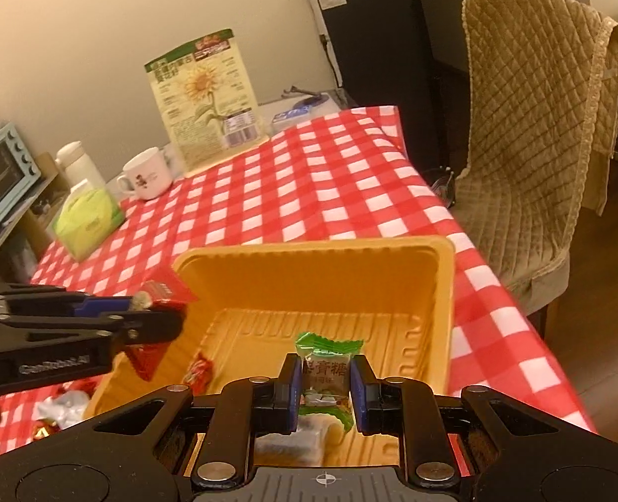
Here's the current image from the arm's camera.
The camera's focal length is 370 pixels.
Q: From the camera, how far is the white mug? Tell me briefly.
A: 67.8 centimetres or so.
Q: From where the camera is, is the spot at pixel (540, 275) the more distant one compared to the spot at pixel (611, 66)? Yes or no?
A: yes
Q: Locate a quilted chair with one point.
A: (535, 127)
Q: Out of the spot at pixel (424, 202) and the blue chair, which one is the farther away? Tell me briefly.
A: No blue chair in view, so I can't say.
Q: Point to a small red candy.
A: (199, 367)
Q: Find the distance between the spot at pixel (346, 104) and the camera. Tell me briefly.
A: Depth: 77.1 centimetres.
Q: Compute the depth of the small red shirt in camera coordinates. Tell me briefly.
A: I can't see the small red shirt here.
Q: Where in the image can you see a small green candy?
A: (326, 367)
